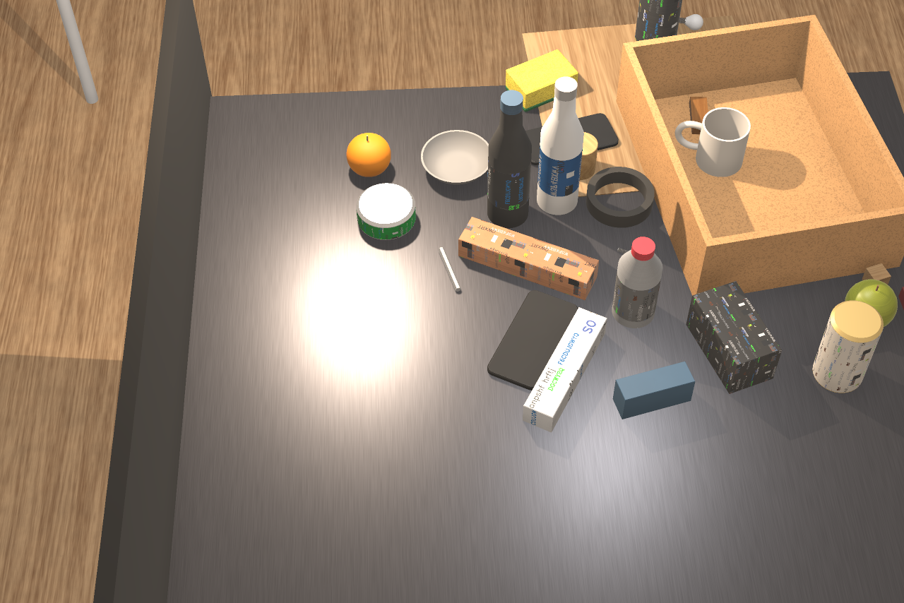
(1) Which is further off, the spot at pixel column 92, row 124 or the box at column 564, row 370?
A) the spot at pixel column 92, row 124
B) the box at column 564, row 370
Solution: A
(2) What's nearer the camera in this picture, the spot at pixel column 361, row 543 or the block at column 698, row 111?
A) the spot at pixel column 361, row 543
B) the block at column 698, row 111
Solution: A
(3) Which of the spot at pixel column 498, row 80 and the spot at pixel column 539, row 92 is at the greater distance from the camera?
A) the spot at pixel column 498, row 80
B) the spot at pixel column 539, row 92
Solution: A
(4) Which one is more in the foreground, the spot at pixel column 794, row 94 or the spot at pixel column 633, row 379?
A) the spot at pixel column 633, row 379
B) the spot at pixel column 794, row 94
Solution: A
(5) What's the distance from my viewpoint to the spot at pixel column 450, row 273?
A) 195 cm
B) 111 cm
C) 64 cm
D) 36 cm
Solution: A
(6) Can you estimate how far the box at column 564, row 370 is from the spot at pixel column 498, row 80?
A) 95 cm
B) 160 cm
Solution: B
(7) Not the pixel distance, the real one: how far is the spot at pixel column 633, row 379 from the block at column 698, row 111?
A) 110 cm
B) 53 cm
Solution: B
